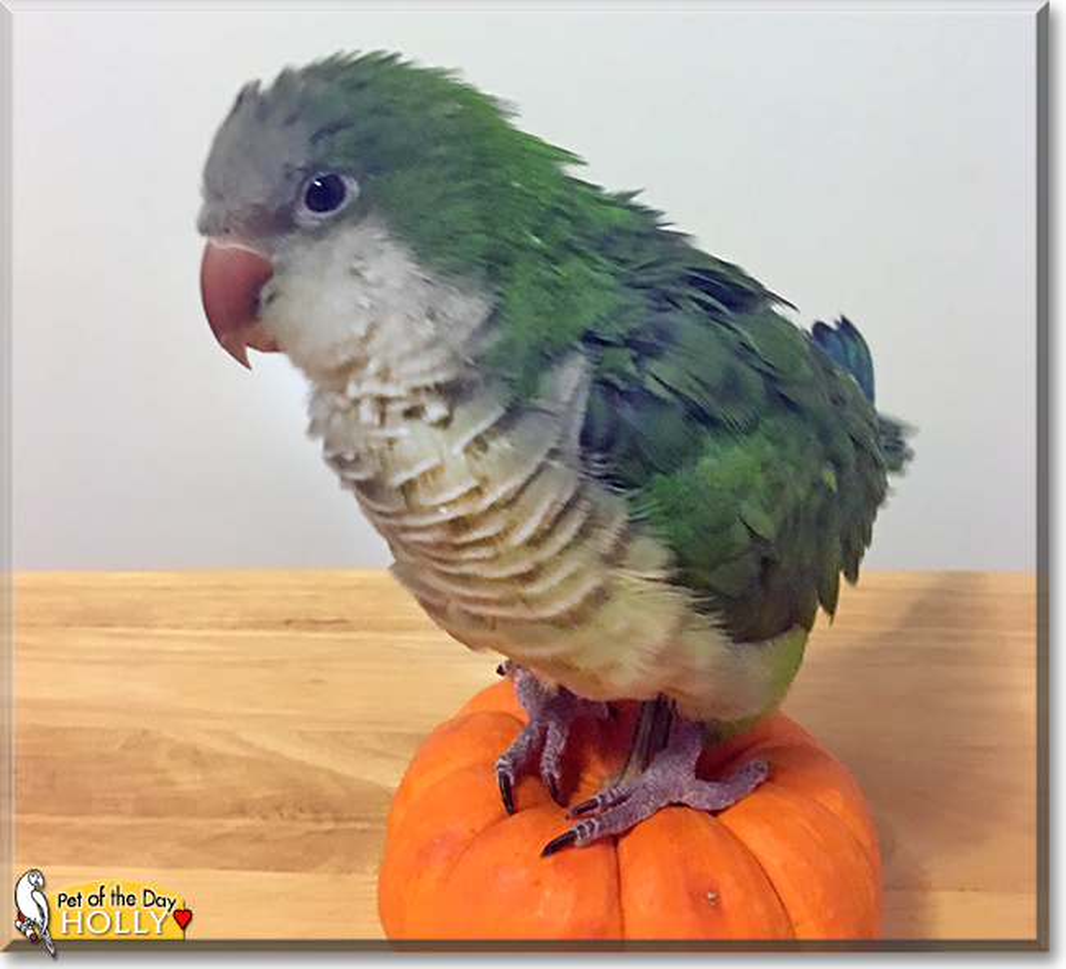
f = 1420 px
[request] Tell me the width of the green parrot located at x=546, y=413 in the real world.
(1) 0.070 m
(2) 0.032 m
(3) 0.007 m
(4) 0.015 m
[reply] 1
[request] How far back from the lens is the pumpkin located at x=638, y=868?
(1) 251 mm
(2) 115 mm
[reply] 1
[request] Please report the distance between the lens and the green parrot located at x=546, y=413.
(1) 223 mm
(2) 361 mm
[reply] 1
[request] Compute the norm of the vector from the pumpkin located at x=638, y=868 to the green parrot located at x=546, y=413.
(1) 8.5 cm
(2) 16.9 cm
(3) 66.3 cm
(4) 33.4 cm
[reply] 1
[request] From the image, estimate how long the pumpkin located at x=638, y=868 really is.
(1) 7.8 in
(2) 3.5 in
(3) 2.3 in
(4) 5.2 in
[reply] 2
